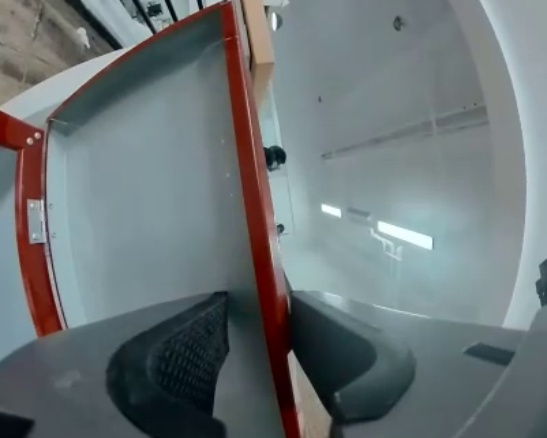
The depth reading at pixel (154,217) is 11.8 centimetres.
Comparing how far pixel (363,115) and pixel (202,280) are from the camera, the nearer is pixel (202,280).
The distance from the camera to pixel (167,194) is 11.6 centimetres.
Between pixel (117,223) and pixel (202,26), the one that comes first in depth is pixel (202,26).
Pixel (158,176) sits 11.6 centimetres from the camera.
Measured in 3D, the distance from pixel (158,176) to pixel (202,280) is 6.9 centimetres.
